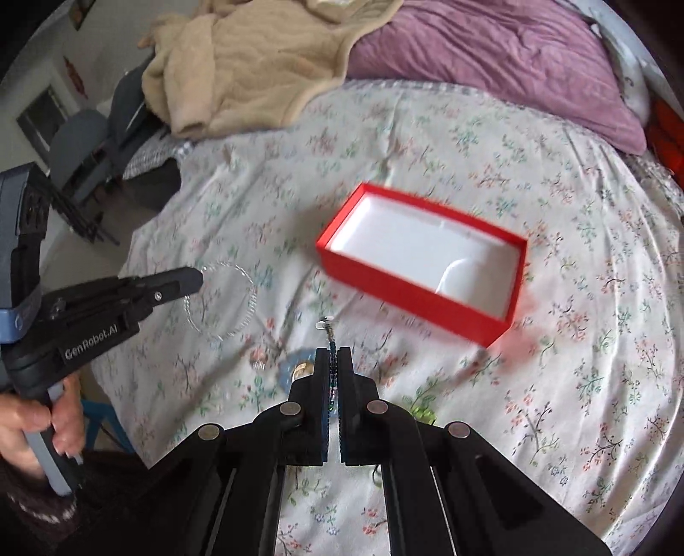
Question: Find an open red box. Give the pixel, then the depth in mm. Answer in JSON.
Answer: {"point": [410, 295], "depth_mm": 214}

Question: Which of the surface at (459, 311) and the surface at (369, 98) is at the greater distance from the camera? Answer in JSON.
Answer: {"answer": "surface at (369, 98)"}

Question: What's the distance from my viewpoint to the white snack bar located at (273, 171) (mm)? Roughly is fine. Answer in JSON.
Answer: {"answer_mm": null}

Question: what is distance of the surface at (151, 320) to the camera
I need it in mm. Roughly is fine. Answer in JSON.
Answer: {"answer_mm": 325}

